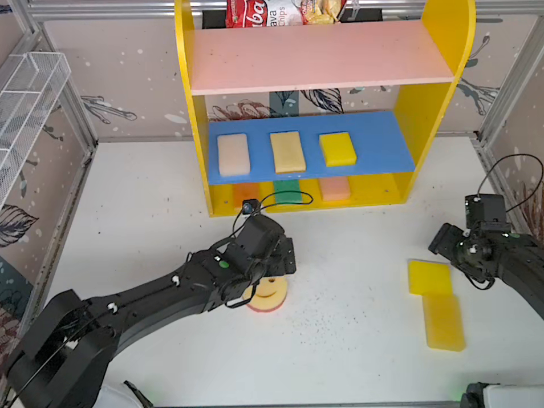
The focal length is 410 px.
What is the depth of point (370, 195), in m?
1.06
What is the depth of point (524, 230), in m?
1.09
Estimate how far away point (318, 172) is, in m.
0.98
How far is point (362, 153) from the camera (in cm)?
98.2
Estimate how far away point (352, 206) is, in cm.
108.3
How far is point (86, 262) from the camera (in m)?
0.98
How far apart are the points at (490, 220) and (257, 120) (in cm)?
70.7
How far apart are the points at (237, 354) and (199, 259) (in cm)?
33.3
